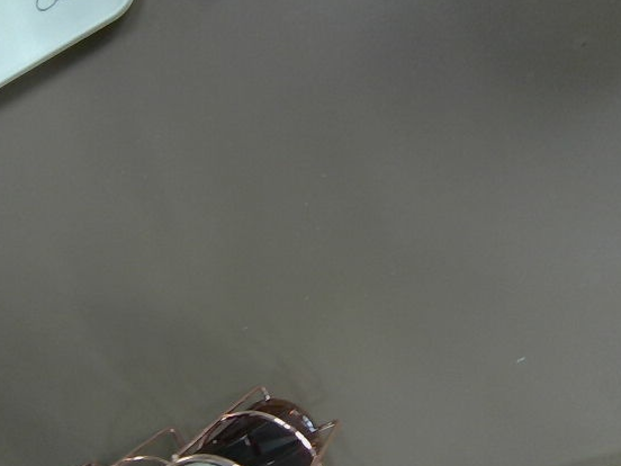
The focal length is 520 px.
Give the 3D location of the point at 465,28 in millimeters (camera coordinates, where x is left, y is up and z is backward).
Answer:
(-98, 129, -333)

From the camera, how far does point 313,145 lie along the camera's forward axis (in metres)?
0.36

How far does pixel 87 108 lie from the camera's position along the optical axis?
38.2 centimetres

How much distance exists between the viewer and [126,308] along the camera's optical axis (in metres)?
0.40

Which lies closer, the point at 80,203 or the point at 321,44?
the point at 321,44

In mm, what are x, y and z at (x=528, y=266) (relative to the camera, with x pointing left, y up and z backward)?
(-142, -22, -343)

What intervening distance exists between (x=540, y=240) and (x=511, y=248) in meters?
0.02

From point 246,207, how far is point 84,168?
5.12 inches

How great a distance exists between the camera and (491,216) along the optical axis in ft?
1.13

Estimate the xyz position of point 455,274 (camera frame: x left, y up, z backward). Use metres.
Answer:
(-0.097, -0.028, -0.352)

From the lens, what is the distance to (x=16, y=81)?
0.39m

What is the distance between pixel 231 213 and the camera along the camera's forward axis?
0.37 meters

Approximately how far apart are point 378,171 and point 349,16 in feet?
0.34

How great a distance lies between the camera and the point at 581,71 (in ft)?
1.06

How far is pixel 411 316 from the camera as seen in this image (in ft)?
1.18

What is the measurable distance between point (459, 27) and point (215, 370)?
0.29 meters

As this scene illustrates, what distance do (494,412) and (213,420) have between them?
0.673 ft

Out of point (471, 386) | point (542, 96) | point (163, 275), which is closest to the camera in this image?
point (542, 96)

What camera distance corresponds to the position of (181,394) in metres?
0.40

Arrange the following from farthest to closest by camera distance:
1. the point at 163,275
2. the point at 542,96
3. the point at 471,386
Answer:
the point at 163,275 > the point at 471,386 > the point at 542,96

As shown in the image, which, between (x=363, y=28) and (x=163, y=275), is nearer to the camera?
(x=363, y=28)

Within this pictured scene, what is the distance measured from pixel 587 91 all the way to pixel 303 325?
0.24m

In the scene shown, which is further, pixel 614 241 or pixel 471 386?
pixel 471 386
